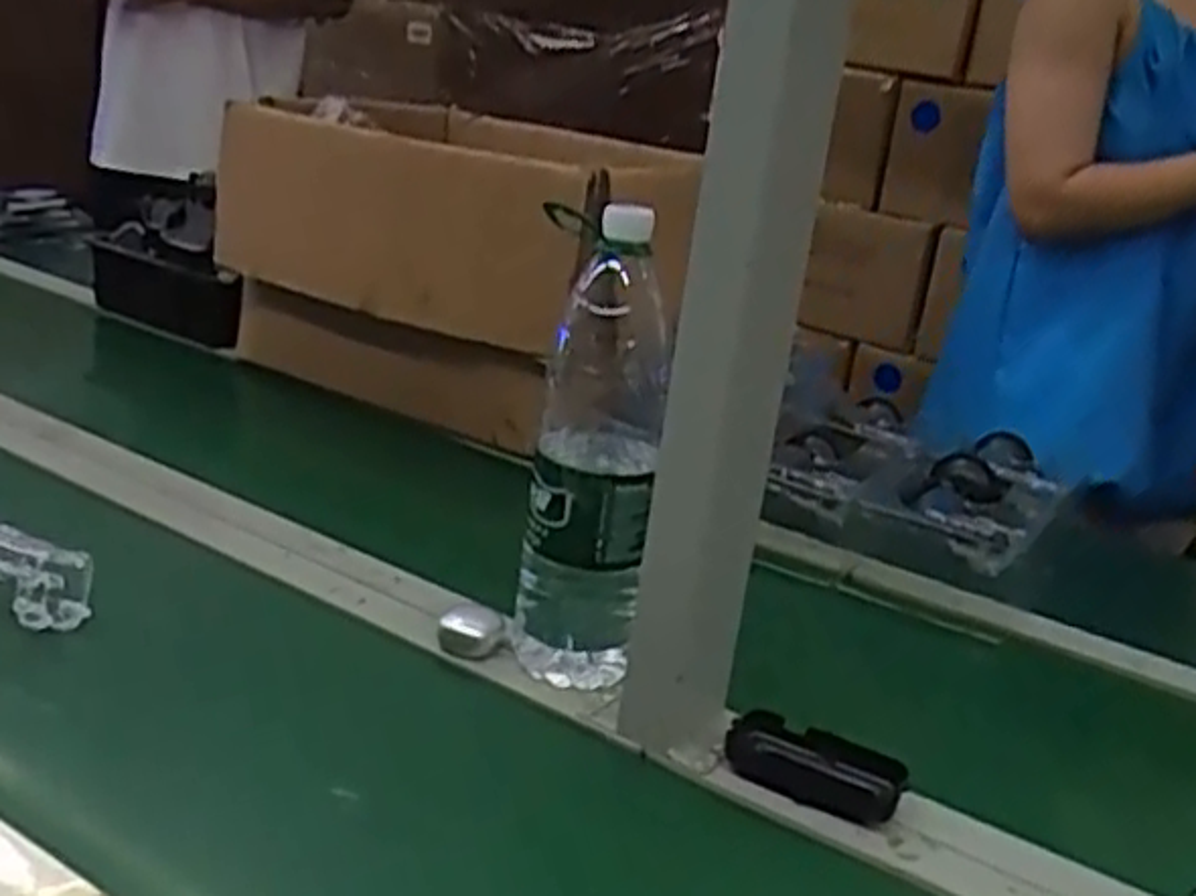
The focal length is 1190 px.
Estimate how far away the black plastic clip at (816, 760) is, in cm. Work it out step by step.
Edge pixels: (725, 735), (899, 799)
Actual size ≈ 11.8 cm
Size in the image = √((899 - 725)² + (799 - 735)²) = 185 px
Distance from the camera = focal length · actual size / size in the image = 1190 · 11.8 / 185 = 75.9 cm
